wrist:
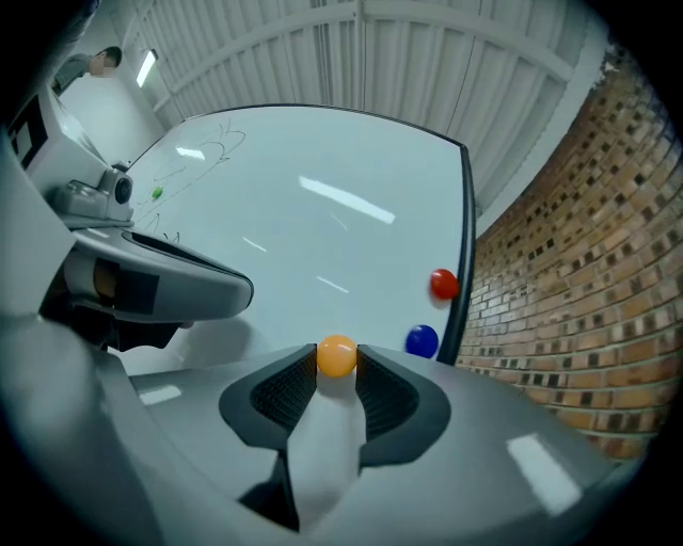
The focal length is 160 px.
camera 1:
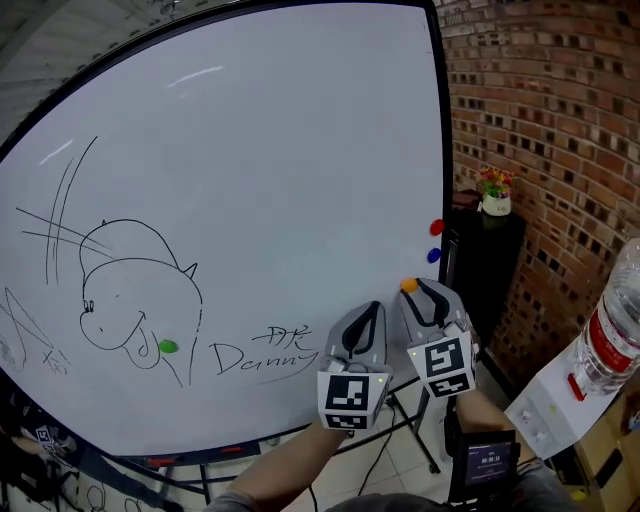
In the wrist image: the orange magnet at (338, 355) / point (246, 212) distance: 179 mm.
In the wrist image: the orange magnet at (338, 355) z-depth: 105 mm.
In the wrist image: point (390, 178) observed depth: 192 mm.
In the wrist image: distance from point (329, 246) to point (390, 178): 130 mm.
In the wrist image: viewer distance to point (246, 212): 167 mm.
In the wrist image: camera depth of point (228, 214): 166 mm.
